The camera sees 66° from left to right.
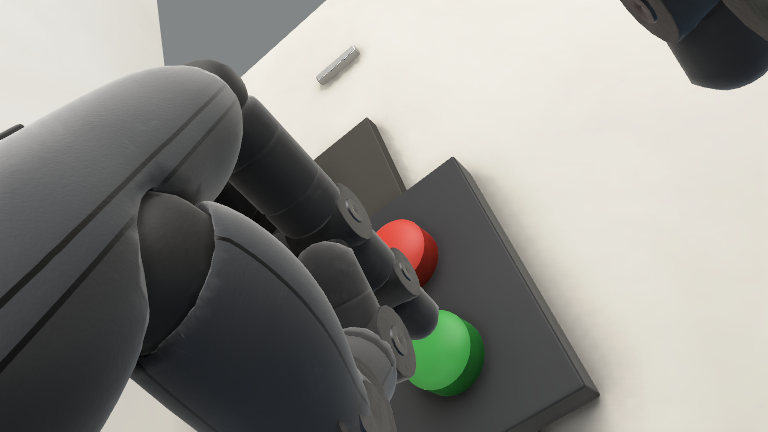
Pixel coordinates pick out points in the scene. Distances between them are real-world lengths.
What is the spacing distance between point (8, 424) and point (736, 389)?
0.390m

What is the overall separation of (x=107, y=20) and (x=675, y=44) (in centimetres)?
99.8

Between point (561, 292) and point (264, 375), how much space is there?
378 mm

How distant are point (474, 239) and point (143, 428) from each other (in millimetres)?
335

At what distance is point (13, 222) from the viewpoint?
0.066 meters

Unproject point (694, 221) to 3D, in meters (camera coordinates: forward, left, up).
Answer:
(0.403, -0.211, -0.004)

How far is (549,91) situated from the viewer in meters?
0.517

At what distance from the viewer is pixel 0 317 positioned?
0.058m

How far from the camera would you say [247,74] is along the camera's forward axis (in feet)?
2.713

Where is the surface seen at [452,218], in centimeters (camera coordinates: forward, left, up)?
(47.7, -5.5, -0.2)

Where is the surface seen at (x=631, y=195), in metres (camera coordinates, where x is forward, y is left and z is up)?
(0.436, -0.182, 0.015)

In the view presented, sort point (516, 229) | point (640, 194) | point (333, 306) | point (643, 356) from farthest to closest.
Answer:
point (516, 229), point (640, 194), point (643, 356), point (333, 306)

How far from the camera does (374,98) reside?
2.128 ft

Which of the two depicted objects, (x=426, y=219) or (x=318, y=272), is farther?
(x=426, y=219)

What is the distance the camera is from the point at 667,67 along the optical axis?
462mm

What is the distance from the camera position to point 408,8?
0.681 m

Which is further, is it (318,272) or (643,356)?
(643,356)

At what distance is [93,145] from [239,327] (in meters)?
0.033

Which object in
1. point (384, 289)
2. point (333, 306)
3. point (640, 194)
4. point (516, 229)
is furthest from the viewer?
point (516, 229)

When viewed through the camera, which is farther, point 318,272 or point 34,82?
point 34,82

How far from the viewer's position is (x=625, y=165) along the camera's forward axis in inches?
17.64

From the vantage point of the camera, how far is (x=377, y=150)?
585mm
